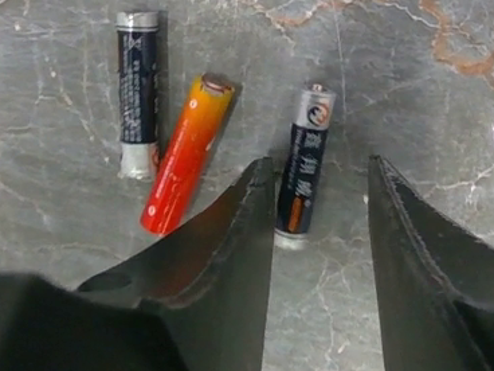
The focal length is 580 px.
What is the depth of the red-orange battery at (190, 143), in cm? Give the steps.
Physical span ≈ 4.4 cm
Edges: (156, 231), (218, 75)
Span in pixels = √((218 − 156)² + (231 − 75)²) = 168 px
Distance from the camera = focal length × physical span ÷ span in pixels = 580 × 4.4 ÷ 168 = 15.2 cm
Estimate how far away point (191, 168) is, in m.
0.148
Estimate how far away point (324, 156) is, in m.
0.154
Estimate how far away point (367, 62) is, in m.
0.148
